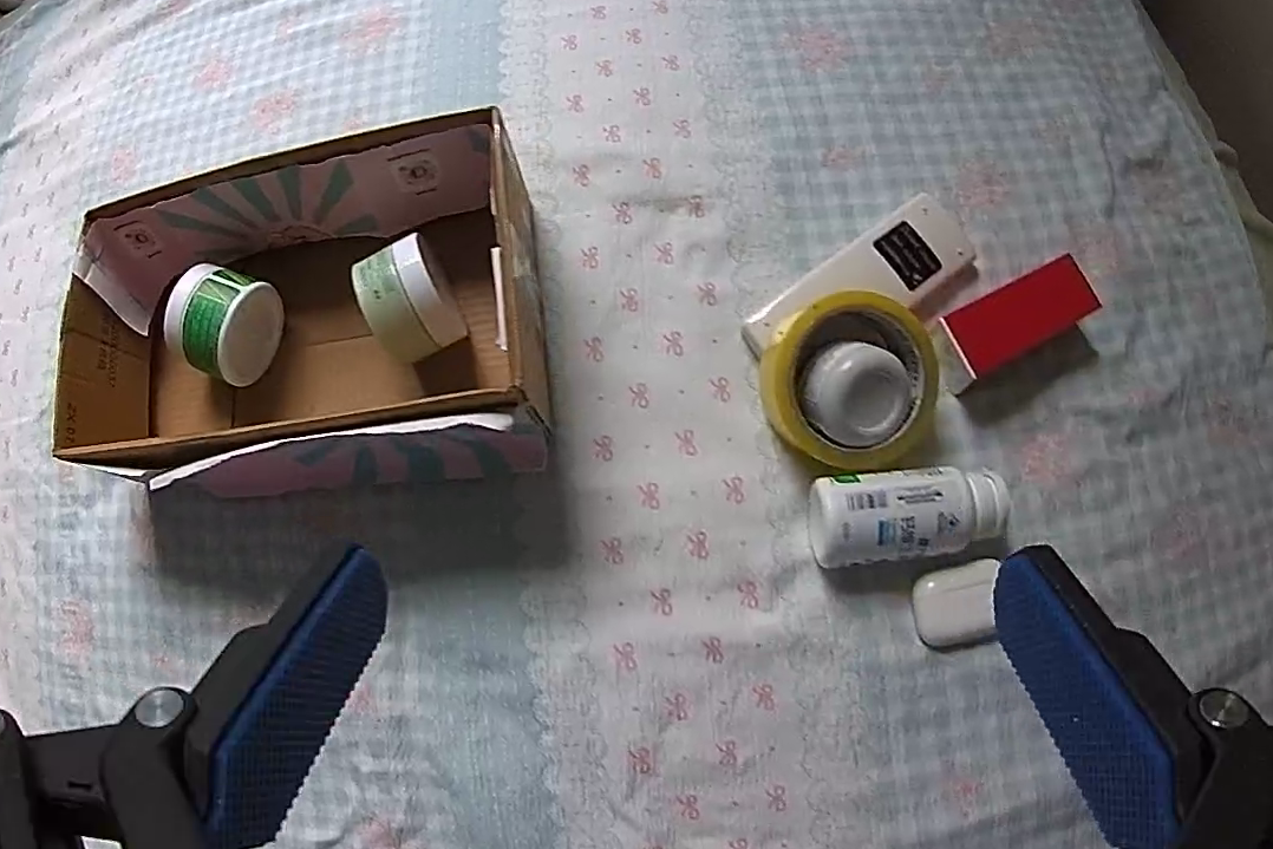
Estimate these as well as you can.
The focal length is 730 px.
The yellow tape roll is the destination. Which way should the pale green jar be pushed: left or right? right
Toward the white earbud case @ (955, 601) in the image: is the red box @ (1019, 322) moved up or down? down
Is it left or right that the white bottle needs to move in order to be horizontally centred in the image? left
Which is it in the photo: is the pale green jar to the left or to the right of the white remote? left
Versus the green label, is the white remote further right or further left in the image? right
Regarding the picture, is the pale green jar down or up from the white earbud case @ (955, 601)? up
